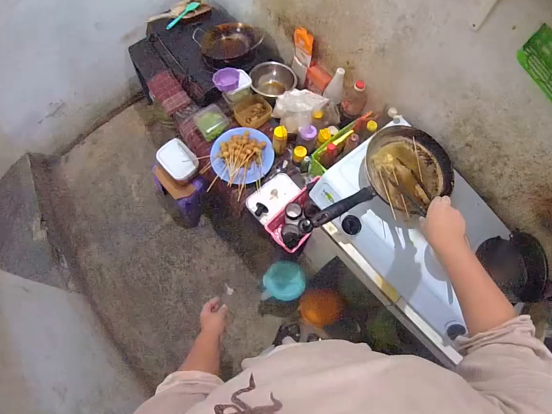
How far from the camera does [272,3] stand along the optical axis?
1.056 m

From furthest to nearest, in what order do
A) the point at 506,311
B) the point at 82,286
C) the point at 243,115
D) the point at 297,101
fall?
the point at 82,286 > the point at 243,115 > the point at 297,101 > the point at 506,311

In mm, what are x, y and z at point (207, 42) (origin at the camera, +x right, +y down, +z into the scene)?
(-345, -725, 1168)

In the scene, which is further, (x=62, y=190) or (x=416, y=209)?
(x=62, y=190)

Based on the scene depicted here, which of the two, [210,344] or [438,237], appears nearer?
[438,237]

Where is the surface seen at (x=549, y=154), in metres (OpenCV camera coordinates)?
(0.692, -0.125, 0.503)

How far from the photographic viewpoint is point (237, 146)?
3.435ft

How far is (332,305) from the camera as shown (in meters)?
1.292

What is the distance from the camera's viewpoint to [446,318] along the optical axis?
660mm

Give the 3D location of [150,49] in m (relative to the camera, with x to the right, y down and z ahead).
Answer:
(-0.718, -0.806, 1.317)

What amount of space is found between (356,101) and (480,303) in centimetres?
83.5

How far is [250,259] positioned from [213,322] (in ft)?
2.788

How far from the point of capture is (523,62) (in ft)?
1.222

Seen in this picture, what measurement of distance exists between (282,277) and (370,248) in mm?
502

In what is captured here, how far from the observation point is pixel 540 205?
0.608 m

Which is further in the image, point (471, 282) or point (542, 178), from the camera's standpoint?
point (542, 178)

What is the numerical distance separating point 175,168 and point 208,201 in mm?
342

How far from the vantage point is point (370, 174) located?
0.721 m

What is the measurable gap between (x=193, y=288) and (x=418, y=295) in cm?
105.4

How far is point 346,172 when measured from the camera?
2.494ft

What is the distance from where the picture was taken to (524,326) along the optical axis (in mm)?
288

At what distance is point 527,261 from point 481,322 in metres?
0.451

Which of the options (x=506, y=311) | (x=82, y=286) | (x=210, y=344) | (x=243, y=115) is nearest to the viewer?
(x=506, y=311)
